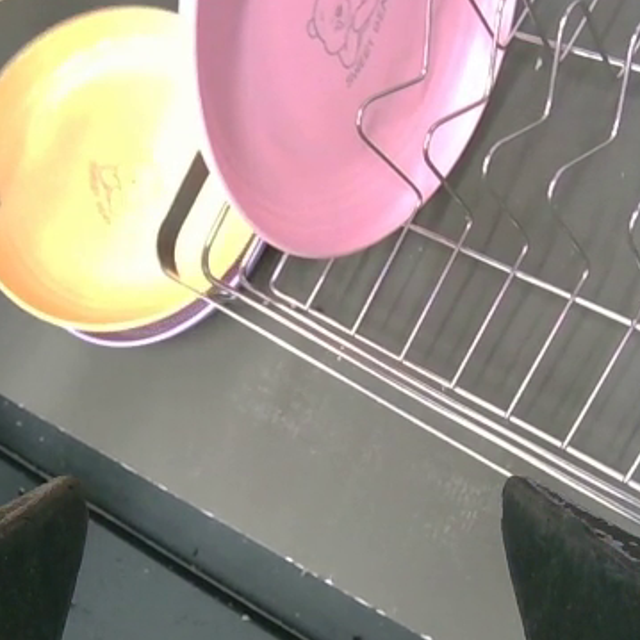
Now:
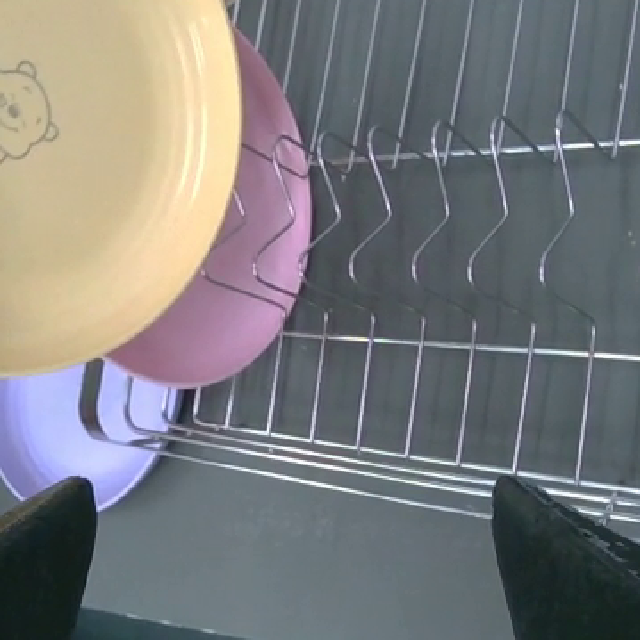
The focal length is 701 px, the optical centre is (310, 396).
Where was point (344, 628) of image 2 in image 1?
[360, 565]
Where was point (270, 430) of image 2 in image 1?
[355, 330]
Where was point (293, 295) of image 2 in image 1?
[439, 185]
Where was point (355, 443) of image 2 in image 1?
[452, 380]
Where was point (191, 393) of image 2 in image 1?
[277, 253]
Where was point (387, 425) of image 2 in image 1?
[488, 371]
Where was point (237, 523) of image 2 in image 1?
[277, 413]
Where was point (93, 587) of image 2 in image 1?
[93, 422]
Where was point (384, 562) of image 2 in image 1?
[429, 514]
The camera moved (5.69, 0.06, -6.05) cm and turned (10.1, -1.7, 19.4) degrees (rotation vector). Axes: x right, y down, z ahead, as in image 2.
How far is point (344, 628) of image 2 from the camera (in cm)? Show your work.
Match in image 1: (360, 565)
Lens distortion: small
With the camera's turn undone = (360, 565) rotated by (-10.1, 1.7, -19.4) degrees = (462, 669)
Parallax in x = 462 - 344 = 118 px
Pixels from centre = 462 - 310 = 152 px
Depth = (focal length * move right - pixels from centre * move ahead) / parallax = (701 * 5.69 - 152 * (-6.05)) / 118 = (3988.69 - (-919.6)) / 118 = 4908.29 / 118 = 41.6 cm
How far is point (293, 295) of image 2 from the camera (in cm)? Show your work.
Match in image 1: (439, 185)
Lens distortion: small
With the camera's turn undone = (439, 185) rotated by (-10.1, 1.7, -19.4) degrees = (400, 279)
Parallax in x = 400 - 293 = 107 px
Pixels from centre = 400 - 310 = 90 px
Depth = (focal length * move right - pixels from centre * move ahead) / parallax = (701 * 5.69 - 90 * (-6.05)) / 107 = (3988.69 - (-544.5)) / 107 = 4533.19 / 107 = 42.4 cm
